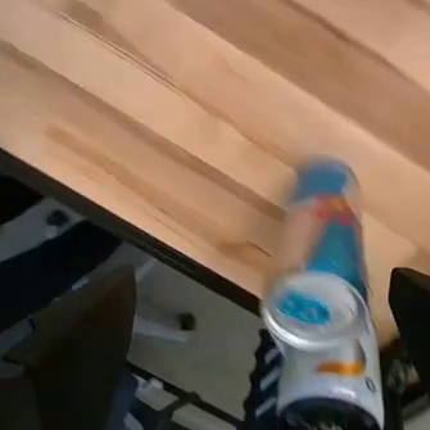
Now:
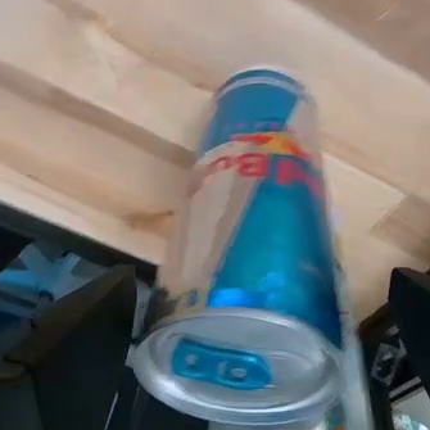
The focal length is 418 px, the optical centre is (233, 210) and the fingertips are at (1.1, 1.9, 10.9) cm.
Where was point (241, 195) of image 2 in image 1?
[317, 228]
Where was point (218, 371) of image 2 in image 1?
[303, 312]
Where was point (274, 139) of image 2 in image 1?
[334, 200]
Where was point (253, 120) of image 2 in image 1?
[324, 189]
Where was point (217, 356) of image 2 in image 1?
[306, 300]
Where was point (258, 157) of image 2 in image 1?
[325, 209]
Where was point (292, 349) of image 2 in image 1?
[342, 300]
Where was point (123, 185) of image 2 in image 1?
[223, 223]
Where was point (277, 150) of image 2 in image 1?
[336, 207]
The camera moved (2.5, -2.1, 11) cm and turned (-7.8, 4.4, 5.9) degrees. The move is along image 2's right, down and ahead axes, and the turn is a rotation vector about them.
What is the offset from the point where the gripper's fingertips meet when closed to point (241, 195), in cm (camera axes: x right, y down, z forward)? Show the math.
In image 1: (317, 228)
Lens distortion: small
With the camera's turn undone = (317, 228) rotated by (7.8, -4.4, -5.9) degrees = (283, 164)
Shift in x = 283 − 241 = 42 px
Pixels from centre = 283 − 233 = 50 px
Depth = (focal length × move right − pixels from centre × move ahead) / shift = (418 × 2.5 − 50 × 11) / 42 = (1045 − 550) / 42 = 495 / 42 = 11.8 cm
Right of the camera = (x − centre x) × depth / focal length = (241 − 233) × 11.8 / 418 = 0.2 cm
Down from the camera = (y − centre y) × depth / focal length = (195 − 210) × 11.8 / 418 = -0.4 cm
From the fingertips = (right, down, depth) − fingertips = (0.2, -0.4, 11.8) − (1.1, 1.9, 10.9) = (-0.9, -2.3, 0.9) cm
If I closed now, would that point be between the fingertips? no
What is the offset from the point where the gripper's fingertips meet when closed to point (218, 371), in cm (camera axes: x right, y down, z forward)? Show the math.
In image 1: (303, 312)
Lens distortion: small
With the camera's turn undone = (303, 312) rotated by (7.8, -4.4, -5.9) degrees = (276, 247)
Shift in y = 247 − 371 = -124 px
Pixels from centre = 247 − 210 = 37 px
Depth = (focal length × move down − pixels from centre × move ahead) / shift = (418 × (-2.1) − 37 × 11) / (-124) = (-877.8 − 407) / (-124) = -1284.8 / (-124) = 10.4 cm
Right of the camera = (x − centre x) × depth / focal length = (218 − 233) × 10.4 / 418 = -0.4 cm
Down from the camera = (y − centre y) × depth / focal length = (371 − 210) × 10.4 / 418 = 4.0 cm
From the fingertips = (right, down, depth) − fingertips = (-0.4, 4.0, 10.4) − (1.1, 1.9, 10.9) = (-1.5, 2.1, -0.5) cm
If I closed now, would that point be between the fingertips? maybe
